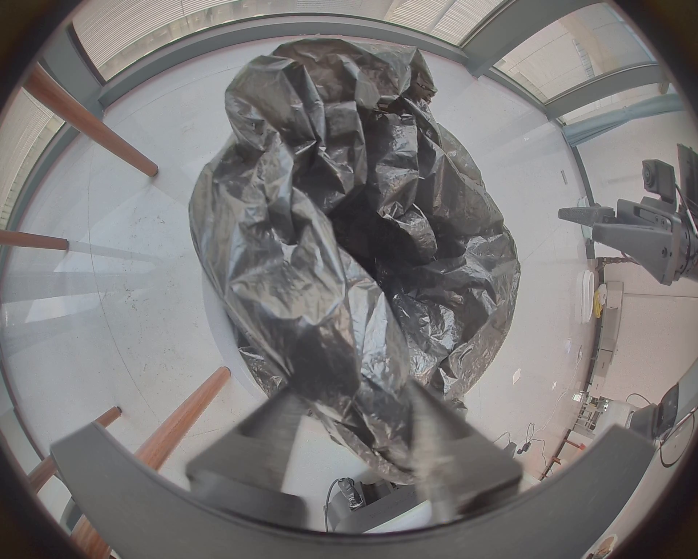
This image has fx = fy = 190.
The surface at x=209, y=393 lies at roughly 23.9cm from the camera.
